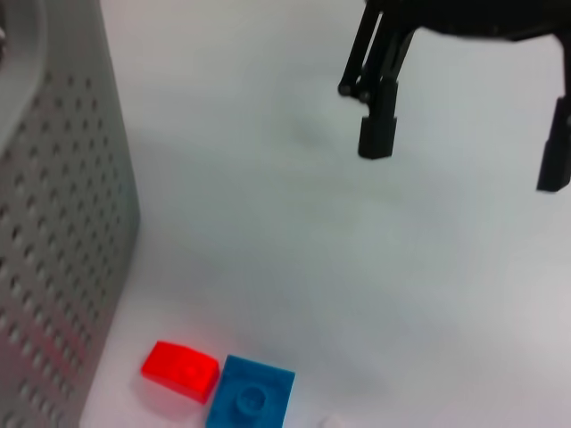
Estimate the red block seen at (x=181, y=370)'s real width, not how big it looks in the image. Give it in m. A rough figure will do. 0.02 m
